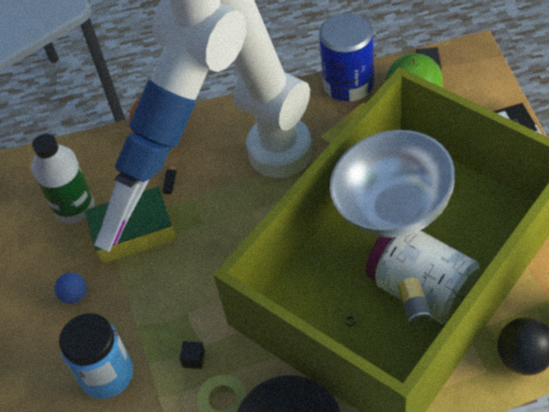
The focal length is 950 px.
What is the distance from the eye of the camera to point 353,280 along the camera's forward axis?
119.6 centimetres

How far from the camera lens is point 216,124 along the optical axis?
4.502 feet

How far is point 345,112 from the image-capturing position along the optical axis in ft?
4.46

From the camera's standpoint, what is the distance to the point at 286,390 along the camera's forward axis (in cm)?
109.8

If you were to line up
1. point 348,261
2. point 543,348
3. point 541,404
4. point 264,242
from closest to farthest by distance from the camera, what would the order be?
point 543,348
point 264,242
point 348,261
point 541,404

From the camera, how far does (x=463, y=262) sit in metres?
1.10

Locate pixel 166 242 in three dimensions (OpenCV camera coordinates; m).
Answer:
(-0.142, 0.048, 1.258)

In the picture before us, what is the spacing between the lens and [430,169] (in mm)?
1155

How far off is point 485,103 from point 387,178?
0.837ft

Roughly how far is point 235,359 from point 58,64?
1846 mm

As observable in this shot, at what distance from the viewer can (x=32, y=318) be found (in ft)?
3.99

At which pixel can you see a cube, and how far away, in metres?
(192, 354), 1.136 metres

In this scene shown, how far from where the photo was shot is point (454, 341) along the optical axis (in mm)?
1037

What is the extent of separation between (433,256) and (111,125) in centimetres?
53.8

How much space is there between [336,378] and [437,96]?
15.25 inches

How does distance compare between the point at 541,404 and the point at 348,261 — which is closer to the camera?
the point at 348,261

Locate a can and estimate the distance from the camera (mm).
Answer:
(346, 57), 1291 mm

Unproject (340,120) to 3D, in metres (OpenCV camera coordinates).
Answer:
(0.094, -0.121, 1.350)

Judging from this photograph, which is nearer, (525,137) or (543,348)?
(543,348)

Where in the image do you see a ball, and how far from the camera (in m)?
[70, 287], 1.194 m
